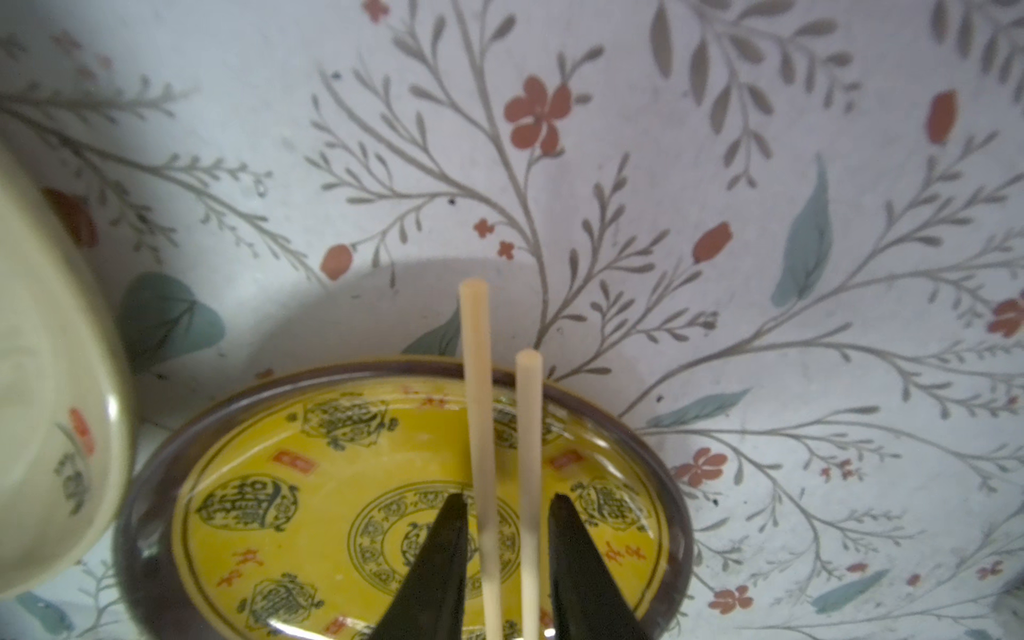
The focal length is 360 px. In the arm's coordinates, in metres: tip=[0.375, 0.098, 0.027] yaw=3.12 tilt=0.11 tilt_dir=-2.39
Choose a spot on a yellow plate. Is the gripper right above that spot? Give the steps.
Yellow plate: pixel (311, 498)
Going straight down, the gripper lands at: (507, 487)
Offset right in the image ≈ -0.056 m
Offset up in the image ≈ 0.000 m
Image right, in the arm's axes = (cos(yaw), sin(yaw)) = (cos(3.12), sin(3.12)) = (-1.000, 0.022)
Image up, in the arm's axes = (-sin(yaw), cos(yaw)) = (-0.022, -1.000)
Move = offset right × image right + offset up × image up = -0.056 × (-1.000, 0.022) + 0.000 × (-0.022, -1.000) = (0.056, -0.001) m
Target = tip + move = (0.375, 0.098) + (0.056, -0.001) = (0.431, 0.097) m
Distance to move = √(0.056² + (-0.001)²) = 0.056 m
Lined up (within 0.02 m)? 0.056 ≥ 0.02, so no
